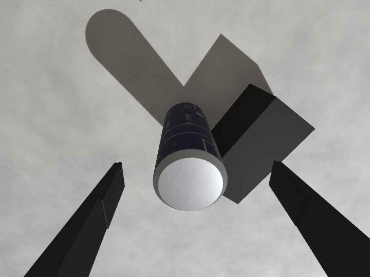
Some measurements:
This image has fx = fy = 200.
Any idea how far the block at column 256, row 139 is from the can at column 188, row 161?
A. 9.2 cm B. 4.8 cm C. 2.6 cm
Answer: A
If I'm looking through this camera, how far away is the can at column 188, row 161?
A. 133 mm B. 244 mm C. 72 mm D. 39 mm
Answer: A
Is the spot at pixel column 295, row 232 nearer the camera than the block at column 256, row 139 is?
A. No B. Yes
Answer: A
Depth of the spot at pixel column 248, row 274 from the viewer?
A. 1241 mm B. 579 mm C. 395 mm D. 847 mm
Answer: C
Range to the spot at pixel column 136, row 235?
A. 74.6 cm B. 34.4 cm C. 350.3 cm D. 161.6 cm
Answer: B
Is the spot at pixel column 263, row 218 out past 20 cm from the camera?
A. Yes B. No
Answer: A
